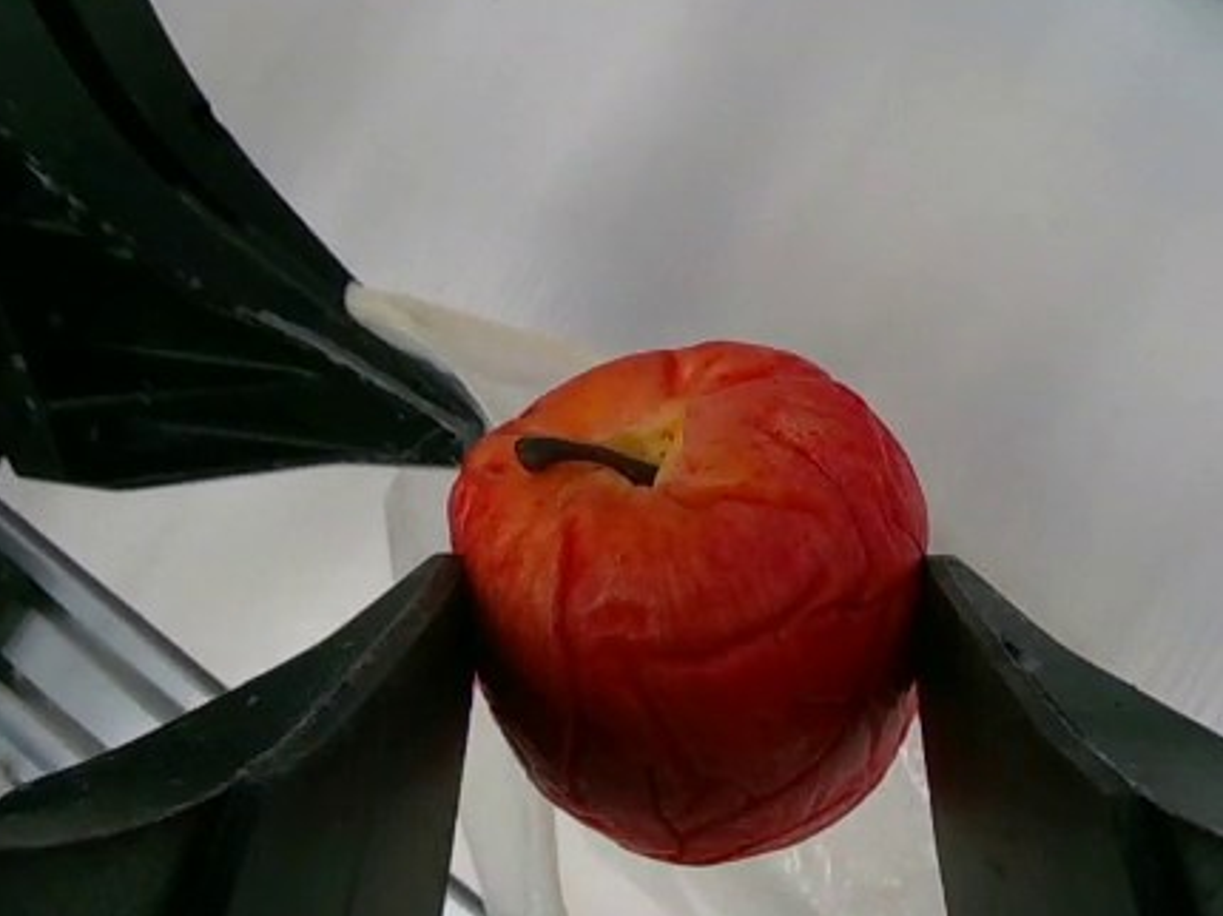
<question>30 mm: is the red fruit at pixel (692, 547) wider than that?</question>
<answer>yes</answer>
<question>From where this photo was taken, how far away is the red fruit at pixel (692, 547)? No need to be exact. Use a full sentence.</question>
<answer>The depth of the red fruit at pixel (692, 547) is 12 cm.</answer>
